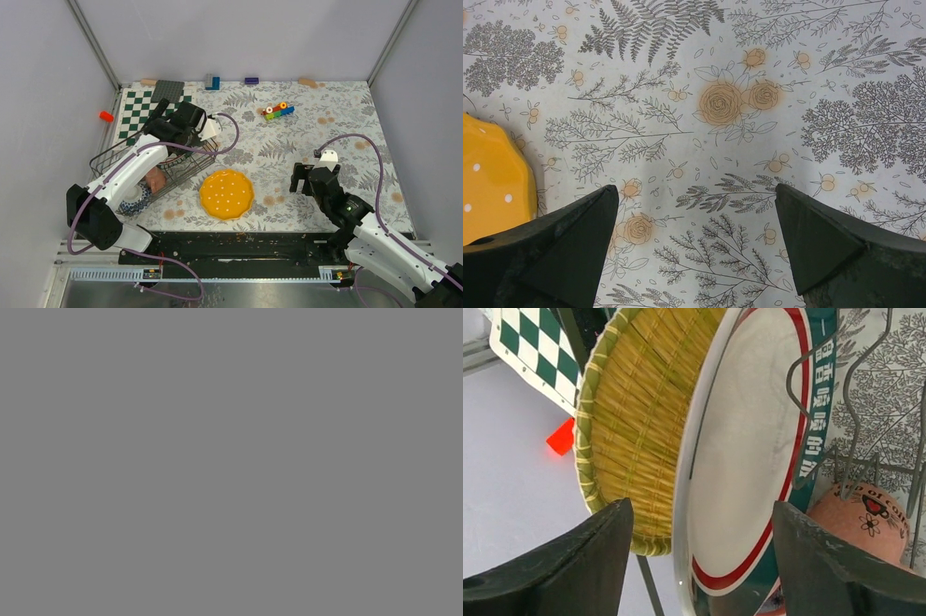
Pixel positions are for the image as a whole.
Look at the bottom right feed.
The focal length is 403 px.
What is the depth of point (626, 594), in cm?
50.9
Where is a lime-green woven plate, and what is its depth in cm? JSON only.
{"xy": [634, 406], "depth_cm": 22.7}
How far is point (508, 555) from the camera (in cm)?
48.2
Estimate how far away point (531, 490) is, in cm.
53.9
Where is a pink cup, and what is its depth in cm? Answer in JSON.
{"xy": [863, 518], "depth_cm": 25.7}
